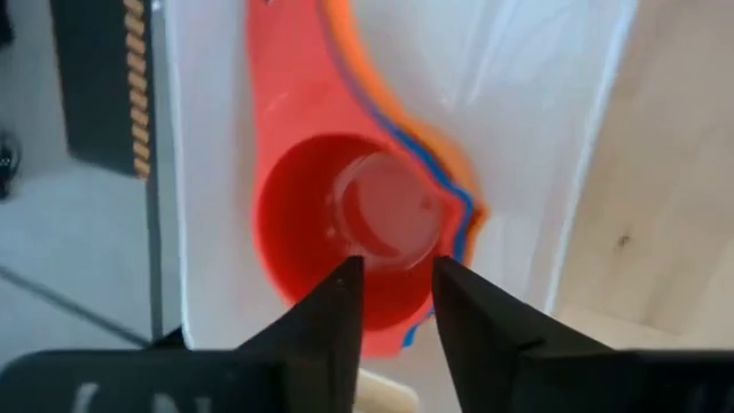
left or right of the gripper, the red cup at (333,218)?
left
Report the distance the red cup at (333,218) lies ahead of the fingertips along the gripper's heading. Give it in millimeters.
52
